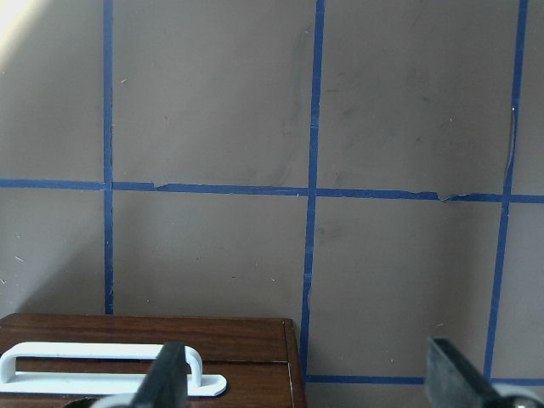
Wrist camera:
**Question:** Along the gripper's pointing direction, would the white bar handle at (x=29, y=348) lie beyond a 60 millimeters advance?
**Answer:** Yes.

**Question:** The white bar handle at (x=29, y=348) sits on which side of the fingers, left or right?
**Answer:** Left.

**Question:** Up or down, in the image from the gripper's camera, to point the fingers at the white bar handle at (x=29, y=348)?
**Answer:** Down.

